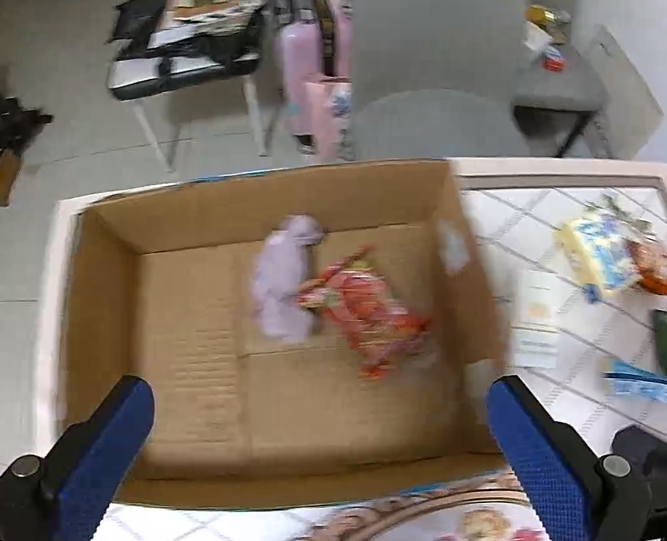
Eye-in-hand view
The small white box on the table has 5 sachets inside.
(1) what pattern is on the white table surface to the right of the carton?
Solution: It has a grid of crossing diagonal lines forming diamond shapes.
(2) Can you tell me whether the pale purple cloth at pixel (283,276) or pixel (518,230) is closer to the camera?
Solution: The pale purple cloth at pixel (283,276)
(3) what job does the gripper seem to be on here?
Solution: It looks like it's moving items into or out of an open cardboard box on a table.
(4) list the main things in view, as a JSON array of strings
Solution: ["open cardboard box", "pale purple soft item", "red shiny packet", "small white box", "yellow and blue package", "orange-red package", "blue packet", "table", "grey chair", "stool with items on it", "pink bag", "gripper fingers"]
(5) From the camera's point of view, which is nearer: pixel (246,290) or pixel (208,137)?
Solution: Pixel (246,290)
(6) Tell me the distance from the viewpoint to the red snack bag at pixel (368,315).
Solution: 36.6 cm
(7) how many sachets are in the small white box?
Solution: The small white box has 5 sachets in it.
